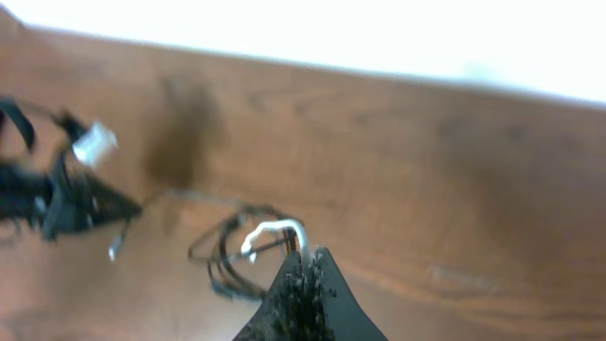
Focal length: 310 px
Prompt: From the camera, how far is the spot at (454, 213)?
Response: 42.6 centimetres from the camera.

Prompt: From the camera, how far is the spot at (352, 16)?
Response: 45.2 centimetres from the camera.

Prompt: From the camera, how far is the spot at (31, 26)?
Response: 77.6 centimetres from the camera.

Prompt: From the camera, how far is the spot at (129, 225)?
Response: 50.2 centimetres from the camera.

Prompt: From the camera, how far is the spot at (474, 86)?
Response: 49.8 centimetres from the camera.

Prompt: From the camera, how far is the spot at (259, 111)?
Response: 55.0 centimetres from the camera.

